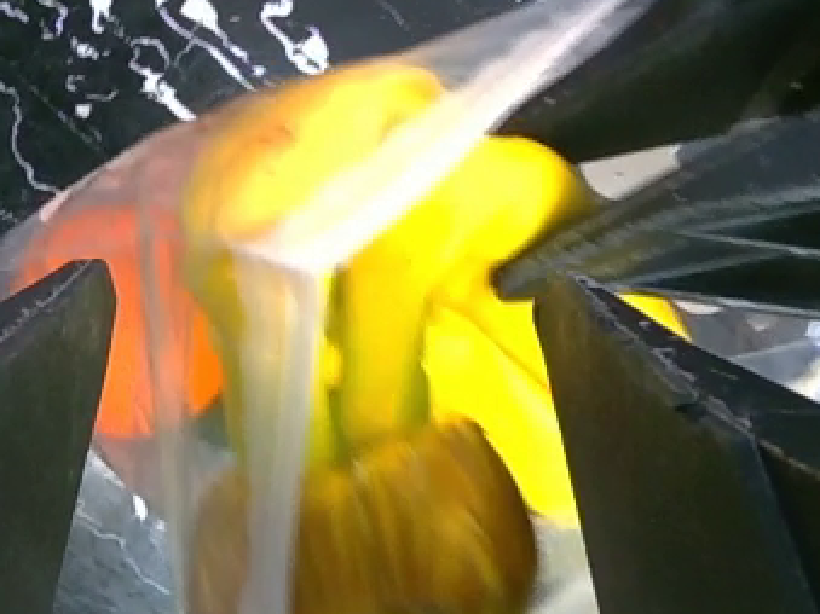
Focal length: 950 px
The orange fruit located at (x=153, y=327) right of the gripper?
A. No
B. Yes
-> A
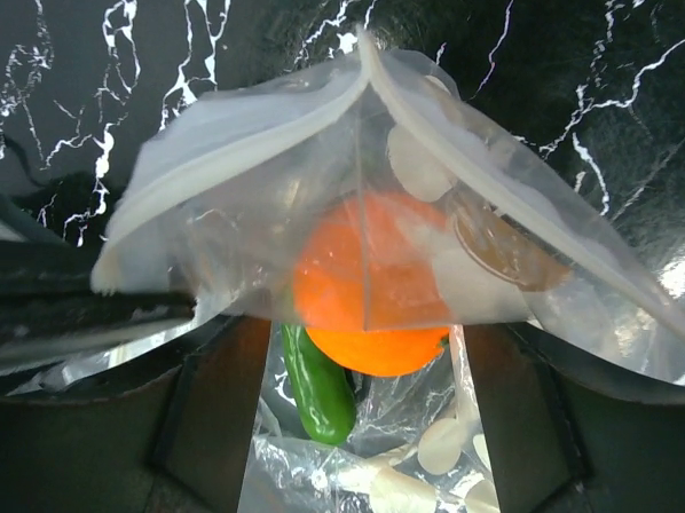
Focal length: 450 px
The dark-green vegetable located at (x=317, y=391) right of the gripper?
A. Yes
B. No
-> B
